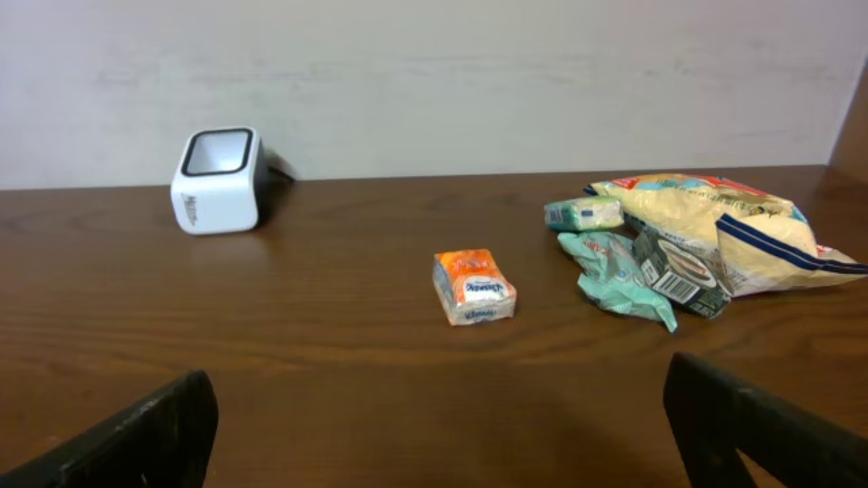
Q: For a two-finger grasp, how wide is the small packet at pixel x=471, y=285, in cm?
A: Approximately 6.1 cm.
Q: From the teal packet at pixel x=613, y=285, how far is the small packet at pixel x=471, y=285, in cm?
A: It's about 11.9 cm.
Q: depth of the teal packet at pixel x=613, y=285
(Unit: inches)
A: Its depth is about 14.3 in.
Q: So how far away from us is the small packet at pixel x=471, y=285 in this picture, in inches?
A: That's 14.0 in.
